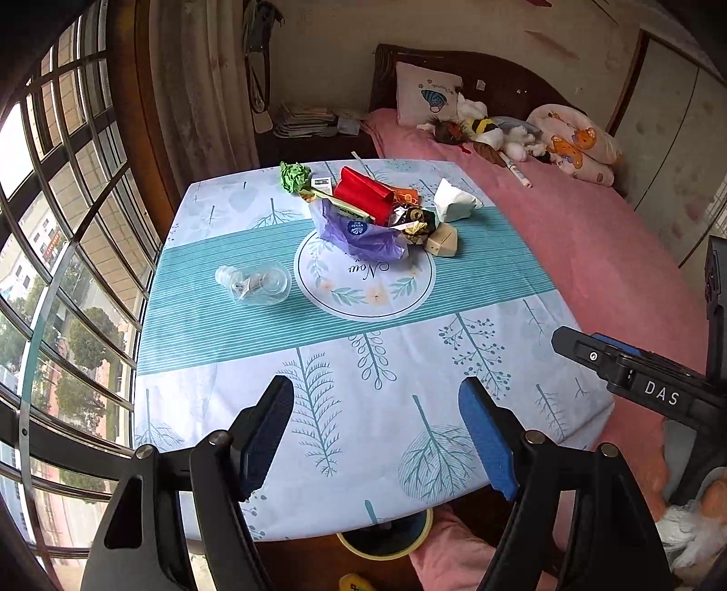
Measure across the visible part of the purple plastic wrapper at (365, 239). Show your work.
Actual size ≈ 14.4 cm
Edge pixels: (312, 215), (405, 257)
Size in pixels = √((405 − 312)² + (257 − 215)²) = 102 px
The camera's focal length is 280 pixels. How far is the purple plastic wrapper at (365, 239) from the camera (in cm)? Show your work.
Distance = focal length × actual size ÷ size in pixels = 280 × 14.4 ÷ 102 = 39.5 cm
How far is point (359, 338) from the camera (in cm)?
32.8
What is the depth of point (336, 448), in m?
0.255
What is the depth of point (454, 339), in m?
0.341
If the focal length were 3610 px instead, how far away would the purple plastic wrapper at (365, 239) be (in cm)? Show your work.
Distance = focal length × actual size ÷ size in pixels = 3610 × 14.4 ÷ 102 = 509.6 cm
